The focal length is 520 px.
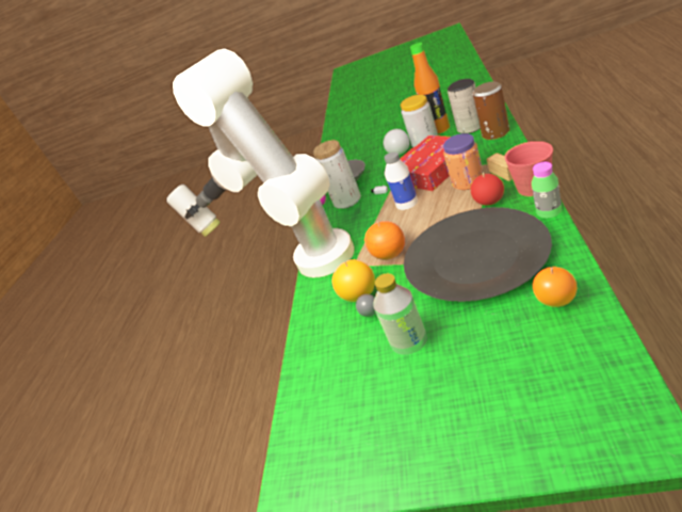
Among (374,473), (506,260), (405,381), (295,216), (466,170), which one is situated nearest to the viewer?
(374,473)

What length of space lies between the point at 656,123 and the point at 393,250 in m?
1.891

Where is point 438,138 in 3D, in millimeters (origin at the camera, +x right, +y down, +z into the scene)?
(237, -287, 1278)

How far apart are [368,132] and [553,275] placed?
3.012 ft

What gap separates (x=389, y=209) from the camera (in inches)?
46.78

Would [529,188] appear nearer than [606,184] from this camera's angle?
Yes

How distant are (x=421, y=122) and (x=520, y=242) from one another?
50.6cm

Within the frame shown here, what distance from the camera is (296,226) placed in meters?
1.039

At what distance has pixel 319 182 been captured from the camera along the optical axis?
100.7 cm

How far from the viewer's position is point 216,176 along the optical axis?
1.168 metres

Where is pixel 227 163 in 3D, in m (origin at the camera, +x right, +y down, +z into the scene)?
(-0.243, -0.197, 1.109)

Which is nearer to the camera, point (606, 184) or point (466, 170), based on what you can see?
point (466, 170)

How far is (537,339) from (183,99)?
72.3 cm

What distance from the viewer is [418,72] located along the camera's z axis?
1.320m

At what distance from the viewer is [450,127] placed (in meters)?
1.405

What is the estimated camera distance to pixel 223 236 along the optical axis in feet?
9.539

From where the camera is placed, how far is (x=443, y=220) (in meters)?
1.052
